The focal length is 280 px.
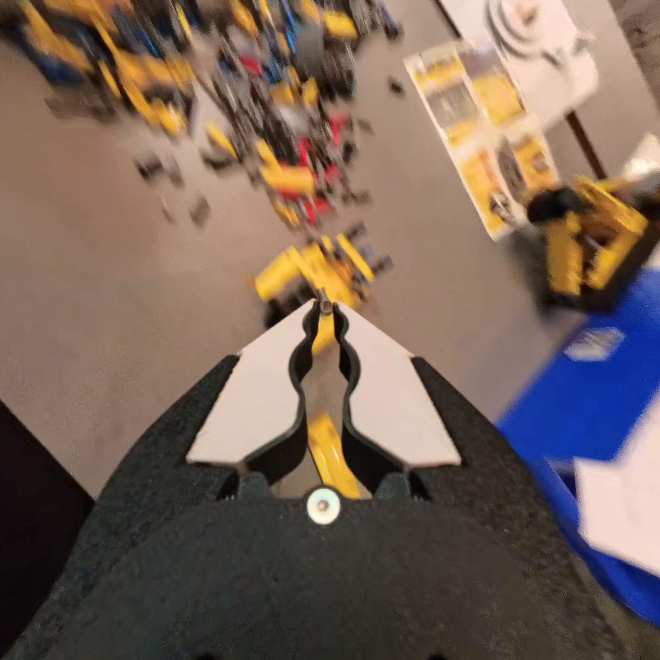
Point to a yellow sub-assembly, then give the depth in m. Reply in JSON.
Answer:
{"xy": [314, 271], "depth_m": 0.212}

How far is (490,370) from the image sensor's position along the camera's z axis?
0.277 metres

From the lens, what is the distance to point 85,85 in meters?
0.189

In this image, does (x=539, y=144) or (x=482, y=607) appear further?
(x=539, y=144)

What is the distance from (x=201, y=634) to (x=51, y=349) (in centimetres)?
21.3

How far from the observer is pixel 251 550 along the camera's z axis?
4.6 centimetres

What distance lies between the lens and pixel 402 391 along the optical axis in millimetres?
82

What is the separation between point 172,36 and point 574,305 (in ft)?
1.355

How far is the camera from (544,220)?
9.76 inches

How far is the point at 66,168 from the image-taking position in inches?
7.25

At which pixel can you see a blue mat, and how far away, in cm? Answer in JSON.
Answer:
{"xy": [584, 406], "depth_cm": 22.3}

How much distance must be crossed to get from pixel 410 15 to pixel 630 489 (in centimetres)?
48.8

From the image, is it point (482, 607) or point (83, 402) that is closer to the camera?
point (482, 607)

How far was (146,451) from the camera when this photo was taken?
0.214ft

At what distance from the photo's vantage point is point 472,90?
0.935ft

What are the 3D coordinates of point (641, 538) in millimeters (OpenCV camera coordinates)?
(257, 172, 228)

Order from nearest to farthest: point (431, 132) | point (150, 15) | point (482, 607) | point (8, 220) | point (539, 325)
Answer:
point (482, 607), point (8, 220), point (150, 15), point (431, 132), point (539, 325)

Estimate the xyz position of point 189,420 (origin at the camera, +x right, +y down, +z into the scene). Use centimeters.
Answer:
(-3.7, 2.4, 7.2)

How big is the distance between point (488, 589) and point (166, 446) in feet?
0.225
